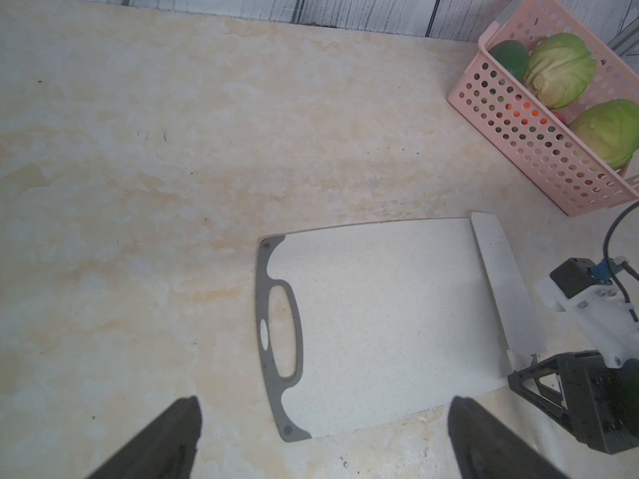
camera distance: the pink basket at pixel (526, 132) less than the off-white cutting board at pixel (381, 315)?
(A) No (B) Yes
A
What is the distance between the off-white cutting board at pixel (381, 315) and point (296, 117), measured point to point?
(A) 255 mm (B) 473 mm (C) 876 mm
A
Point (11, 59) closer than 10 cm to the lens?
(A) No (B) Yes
A
